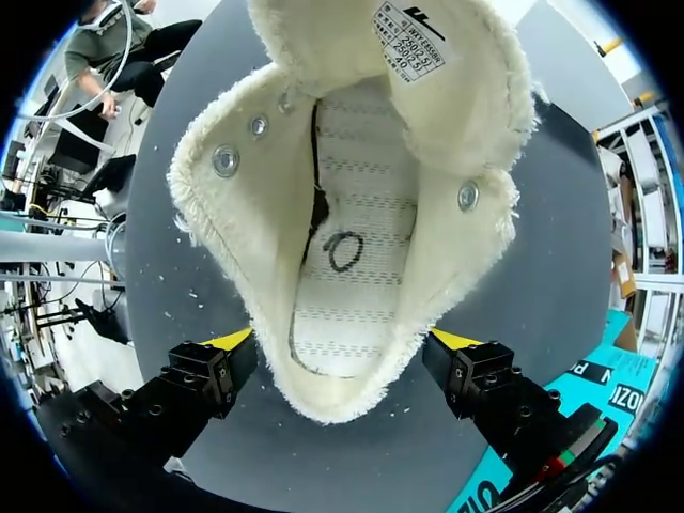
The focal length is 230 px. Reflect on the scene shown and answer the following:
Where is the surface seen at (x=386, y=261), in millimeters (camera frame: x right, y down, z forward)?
(26, 4, 137)

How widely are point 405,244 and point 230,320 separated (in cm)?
13.2

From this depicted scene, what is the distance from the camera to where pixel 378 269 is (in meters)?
0.137

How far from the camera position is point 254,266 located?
0.084m

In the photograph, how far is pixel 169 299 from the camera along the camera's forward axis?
141mm

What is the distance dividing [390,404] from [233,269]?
0.506 ft

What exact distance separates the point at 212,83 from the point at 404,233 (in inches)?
8.90

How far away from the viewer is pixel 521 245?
0.503 ft

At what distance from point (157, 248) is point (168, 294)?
3.9 centimetres

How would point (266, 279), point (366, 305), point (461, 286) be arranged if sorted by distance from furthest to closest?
1. point (366, 305)
2. point (266, 279)
3. point (461, 286)

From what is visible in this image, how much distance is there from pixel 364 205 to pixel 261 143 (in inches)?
3.17

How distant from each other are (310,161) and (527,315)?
22.3cm

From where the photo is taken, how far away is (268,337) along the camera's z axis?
9.3cm

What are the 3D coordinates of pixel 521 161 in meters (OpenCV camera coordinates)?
(0.172, -0.090, 0.155)

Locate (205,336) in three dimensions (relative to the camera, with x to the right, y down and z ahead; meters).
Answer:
(-0.106, 0.063, 0.142)

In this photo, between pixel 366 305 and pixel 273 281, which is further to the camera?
pixel 366 305

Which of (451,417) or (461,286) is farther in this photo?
(451,417)

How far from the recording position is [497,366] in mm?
63

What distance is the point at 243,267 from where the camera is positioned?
0.255 feet

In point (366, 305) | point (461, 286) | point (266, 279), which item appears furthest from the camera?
point (366, 305)

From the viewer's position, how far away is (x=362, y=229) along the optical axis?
13.8cm

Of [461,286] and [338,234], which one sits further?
[338,234]

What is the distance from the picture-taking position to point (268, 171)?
8.3cm
